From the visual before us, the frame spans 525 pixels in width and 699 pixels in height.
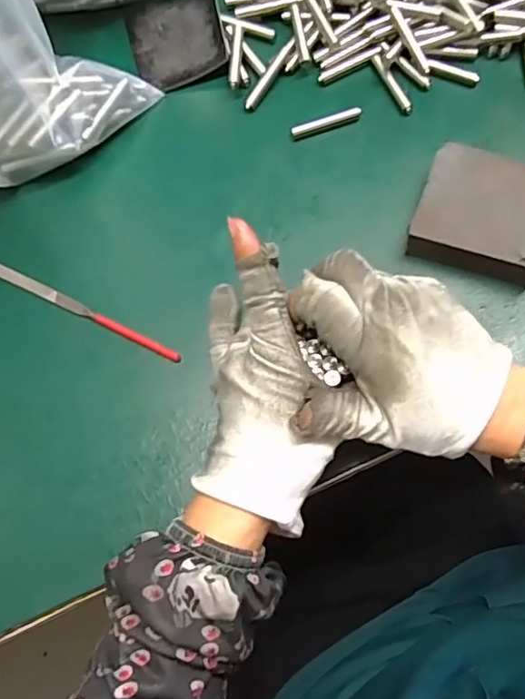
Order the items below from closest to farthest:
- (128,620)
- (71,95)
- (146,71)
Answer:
(128,620) < (71,95) < (146,71)

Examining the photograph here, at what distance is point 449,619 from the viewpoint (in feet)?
1.270

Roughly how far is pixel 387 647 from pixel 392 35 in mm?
440

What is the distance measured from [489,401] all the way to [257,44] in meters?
0.301

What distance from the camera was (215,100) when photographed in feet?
1.314

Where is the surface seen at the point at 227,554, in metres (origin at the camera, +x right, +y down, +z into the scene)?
(-0.013, 0.092, 0.254)

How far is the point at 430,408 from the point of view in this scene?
0.865ft

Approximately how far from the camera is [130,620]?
0.255m

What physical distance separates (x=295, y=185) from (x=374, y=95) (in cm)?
8.8

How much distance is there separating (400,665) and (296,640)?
22.9cm

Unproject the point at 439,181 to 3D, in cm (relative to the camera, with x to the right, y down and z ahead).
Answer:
(11.0, -10.2, 33.2)

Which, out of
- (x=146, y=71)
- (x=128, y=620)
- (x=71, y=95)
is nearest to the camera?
(x=128, y=620)

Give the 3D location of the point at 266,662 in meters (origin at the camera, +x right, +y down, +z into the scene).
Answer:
(0.009, 0.310, 0.552)

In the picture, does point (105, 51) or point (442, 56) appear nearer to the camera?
point (442, 56)

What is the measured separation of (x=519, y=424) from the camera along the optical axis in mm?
265

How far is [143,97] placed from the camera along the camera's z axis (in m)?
0.403

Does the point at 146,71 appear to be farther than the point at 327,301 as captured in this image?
Yes

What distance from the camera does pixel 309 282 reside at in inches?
10.54

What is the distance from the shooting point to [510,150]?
35.7 cm

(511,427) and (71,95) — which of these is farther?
(71,95)

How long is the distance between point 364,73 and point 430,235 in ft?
0.478

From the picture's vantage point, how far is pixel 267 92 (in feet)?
1.298

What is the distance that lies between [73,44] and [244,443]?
326 mm
